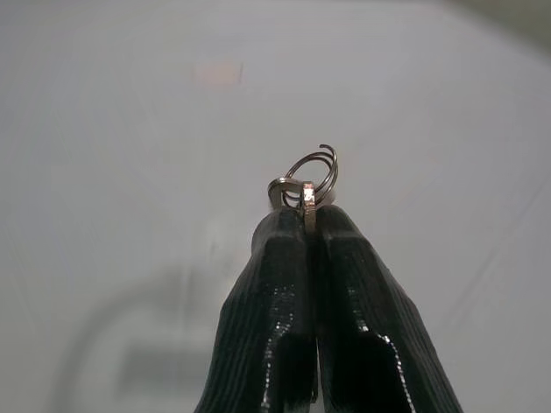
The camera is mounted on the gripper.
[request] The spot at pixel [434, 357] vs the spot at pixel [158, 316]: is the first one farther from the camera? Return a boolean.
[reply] False
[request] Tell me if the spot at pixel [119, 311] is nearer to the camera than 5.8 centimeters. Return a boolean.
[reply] False
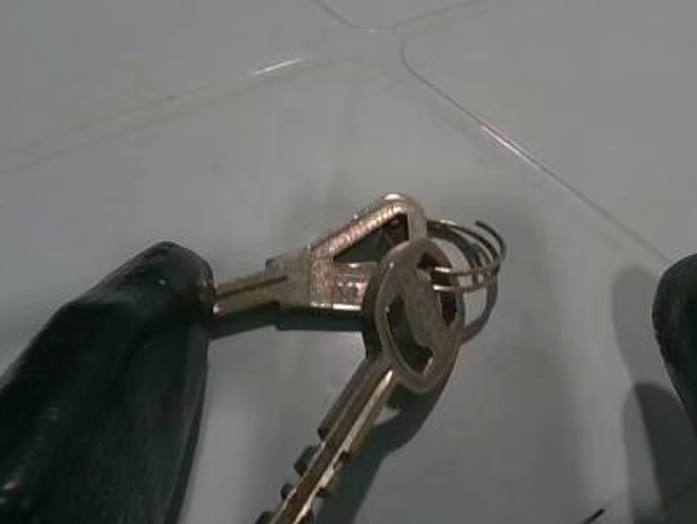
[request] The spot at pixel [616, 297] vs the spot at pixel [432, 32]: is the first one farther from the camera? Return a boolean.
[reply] False
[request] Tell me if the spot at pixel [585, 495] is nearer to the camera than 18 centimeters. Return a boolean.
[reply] True
